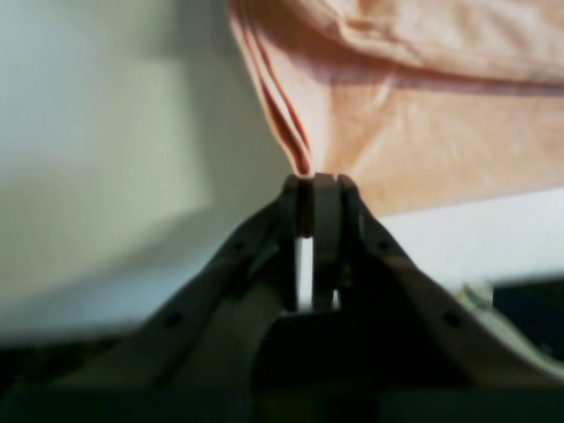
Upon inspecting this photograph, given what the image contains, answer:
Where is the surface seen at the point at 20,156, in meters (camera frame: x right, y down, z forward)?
(-0.096, -0.020, 0.128)

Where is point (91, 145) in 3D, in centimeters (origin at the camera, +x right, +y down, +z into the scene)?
(-7.1, -2.5, 12.8)

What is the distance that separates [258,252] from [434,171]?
91mm

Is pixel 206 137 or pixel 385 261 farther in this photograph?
pixel 206 137

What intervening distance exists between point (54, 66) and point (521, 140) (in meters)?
0.191

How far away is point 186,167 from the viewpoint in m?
0.131

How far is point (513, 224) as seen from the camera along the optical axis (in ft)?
0.468

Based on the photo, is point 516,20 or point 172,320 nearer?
point 172,320

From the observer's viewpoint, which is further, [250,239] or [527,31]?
[527,31]

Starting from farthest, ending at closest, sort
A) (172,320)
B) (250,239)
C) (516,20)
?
(516,20) > (250,239) > (172,320)

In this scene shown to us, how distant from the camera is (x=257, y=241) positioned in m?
0.086

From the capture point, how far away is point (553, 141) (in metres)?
0.137

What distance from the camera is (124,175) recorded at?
0.130 meters

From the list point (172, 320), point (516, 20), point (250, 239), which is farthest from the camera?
point (516, 20)

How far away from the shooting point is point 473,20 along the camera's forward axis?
117 mm

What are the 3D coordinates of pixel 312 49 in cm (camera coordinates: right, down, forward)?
(1.1, -5.8, 11.4)

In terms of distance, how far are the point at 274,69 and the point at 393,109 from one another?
50 mm

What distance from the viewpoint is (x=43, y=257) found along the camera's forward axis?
5.27 inches

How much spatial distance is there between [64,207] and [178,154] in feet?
0.156

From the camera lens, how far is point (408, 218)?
136 mm

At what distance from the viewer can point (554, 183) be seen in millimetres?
140

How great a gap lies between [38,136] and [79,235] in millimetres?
39

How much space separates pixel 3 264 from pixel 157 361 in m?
0.118
